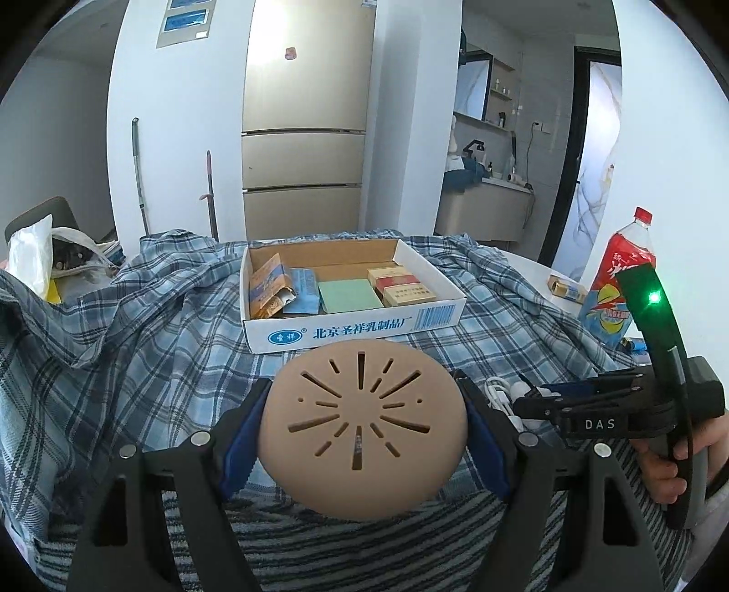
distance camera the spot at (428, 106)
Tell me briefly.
Roughly 1.103 m from the viewpoint.

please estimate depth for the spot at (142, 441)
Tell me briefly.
0.149 m from the camera.

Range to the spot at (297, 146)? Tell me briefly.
I'd say 0.983 m.

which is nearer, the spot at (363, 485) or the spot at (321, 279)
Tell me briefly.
The closer one is the spot at (363, 485).

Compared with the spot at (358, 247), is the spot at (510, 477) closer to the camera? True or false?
True.

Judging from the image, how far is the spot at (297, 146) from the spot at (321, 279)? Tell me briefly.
Somewhere around 0.888 m.

